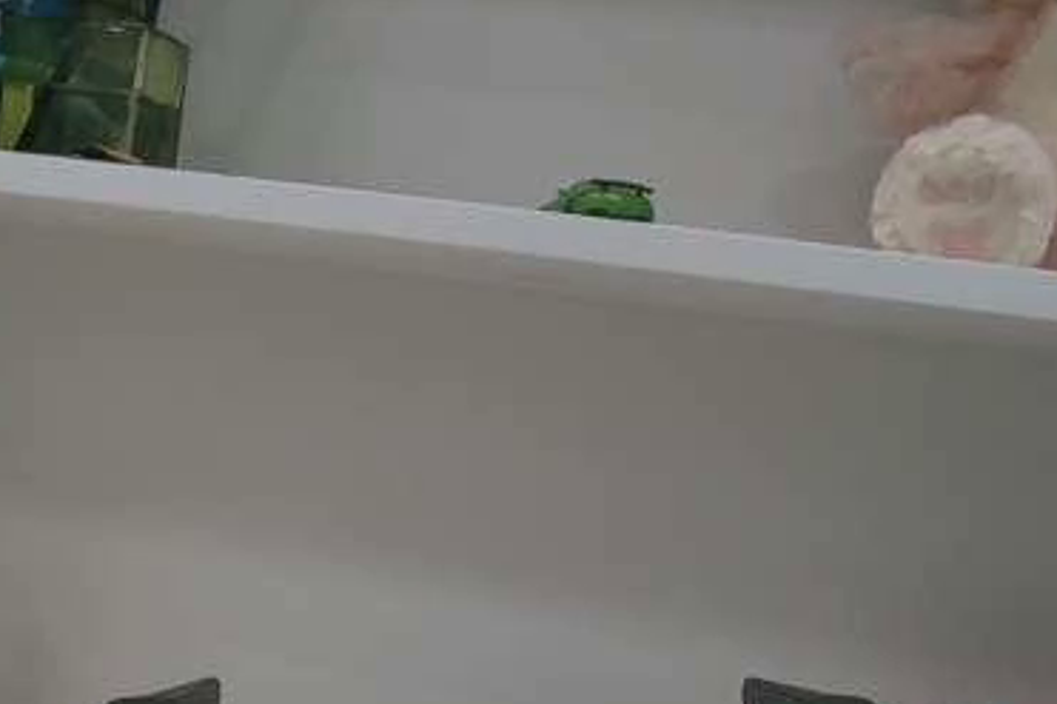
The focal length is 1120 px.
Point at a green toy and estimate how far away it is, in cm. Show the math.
Location: (599, 198)
Opposite edges: (557, 195), (654, 202)
Span in the image = √((654 − 557)² + (202 − 195)²) = 97 px
True span ≈ 4.3 cm
Depth = focal length × true span ÷ span in the image = 1120 × 4.3 ÷ 97 = 49.6 cm
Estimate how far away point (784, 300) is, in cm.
48.5
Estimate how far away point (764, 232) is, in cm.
65.5
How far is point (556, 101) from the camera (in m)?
0.676
